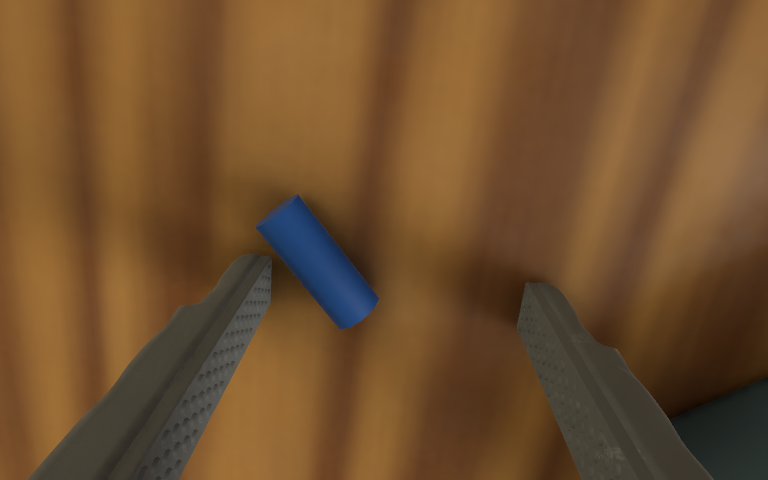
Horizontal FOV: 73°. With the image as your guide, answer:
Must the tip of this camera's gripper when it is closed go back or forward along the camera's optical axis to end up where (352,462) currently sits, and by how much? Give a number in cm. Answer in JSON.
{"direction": "forward", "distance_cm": 2.6}

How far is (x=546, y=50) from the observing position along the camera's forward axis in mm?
140

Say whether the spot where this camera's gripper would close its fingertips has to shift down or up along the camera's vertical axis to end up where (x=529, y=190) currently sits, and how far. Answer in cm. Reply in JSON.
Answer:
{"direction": "up", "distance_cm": 3.2}

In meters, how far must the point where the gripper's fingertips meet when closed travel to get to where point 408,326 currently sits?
0.013

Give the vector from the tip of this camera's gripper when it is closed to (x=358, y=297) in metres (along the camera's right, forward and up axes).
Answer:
(-0.012, -0.014, 0.000)

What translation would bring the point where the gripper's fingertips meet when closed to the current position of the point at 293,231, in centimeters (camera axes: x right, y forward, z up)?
(-2.9, -2.3, 1.9)

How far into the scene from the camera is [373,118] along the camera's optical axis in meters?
0.148

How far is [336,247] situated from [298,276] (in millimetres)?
14

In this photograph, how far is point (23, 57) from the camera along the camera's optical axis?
0.145 metres

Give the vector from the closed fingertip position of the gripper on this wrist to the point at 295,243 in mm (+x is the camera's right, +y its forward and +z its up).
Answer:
(-29, -22, 16)

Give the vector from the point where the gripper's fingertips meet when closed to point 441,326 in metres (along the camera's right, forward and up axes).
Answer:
(0.015, 0.004, -0.012)

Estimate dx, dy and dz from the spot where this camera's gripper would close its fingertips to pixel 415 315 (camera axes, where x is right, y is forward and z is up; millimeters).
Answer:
(6, 3, -8)

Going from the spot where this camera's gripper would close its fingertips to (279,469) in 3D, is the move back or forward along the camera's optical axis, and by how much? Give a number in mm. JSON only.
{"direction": "forward", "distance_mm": 29}

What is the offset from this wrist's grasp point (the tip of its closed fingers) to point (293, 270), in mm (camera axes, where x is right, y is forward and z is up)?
(-30, -16, 8)

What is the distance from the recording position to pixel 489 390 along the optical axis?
7.09 inches

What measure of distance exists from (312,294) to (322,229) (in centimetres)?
2.0

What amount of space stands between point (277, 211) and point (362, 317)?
40mm

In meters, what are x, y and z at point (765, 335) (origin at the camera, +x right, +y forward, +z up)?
(0.125, 0.169, -0.031)

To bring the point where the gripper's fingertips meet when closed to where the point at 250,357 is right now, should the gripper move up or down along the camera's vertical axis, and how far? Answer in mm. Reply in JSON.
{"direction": "down", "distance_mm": 24}

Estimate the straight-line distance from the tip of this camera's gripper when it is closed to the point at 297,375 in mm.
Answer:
47
